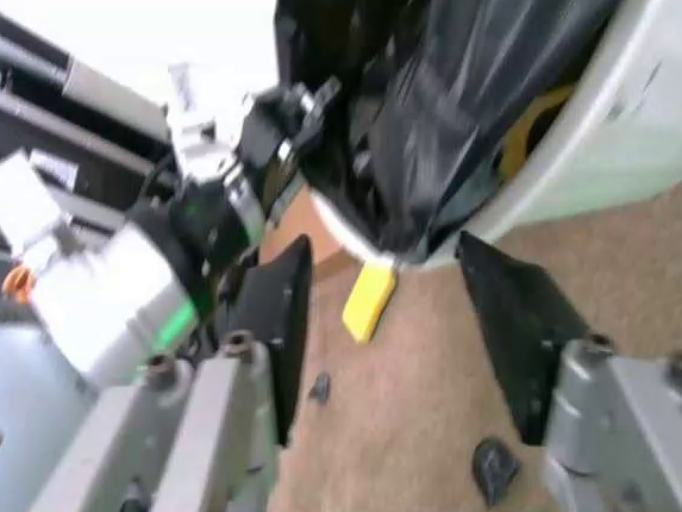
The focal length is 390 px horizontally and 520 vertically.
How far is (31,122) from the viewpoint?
1067 mm

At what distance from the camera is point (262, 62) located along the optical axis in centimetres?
72.3

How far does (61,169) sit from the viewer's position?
110.5 centimetres

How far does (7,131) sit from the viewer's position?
1034 millimetres

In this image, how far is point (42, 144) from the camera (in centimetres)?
107.9

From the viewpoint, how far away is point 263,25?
2.145 feet

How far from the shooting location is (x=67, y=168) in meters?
1.114
